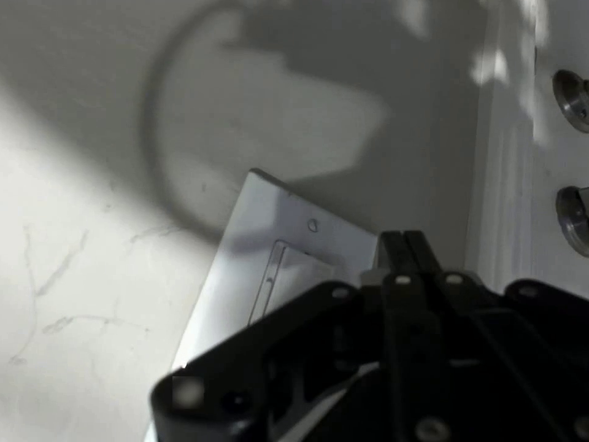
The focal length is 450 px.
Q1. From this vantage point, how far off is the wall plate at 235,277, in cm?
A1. About 20.2 cm from the camera.

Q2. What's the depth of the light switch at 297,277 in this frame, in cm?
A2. It's roughly 21.4 cm from the lens.

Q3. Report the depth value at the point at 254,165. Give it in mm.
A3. Roughly 221 mm from the viewpoint.

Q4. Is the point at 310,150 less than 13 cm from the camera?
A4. no

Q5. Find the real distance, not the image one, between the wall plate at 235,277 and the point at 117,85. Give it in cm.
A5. Best guess: 9.8 cm.

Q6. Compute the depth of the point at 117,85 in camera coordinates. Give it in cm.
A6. Roughly 20.1 cm from the viewpoint.

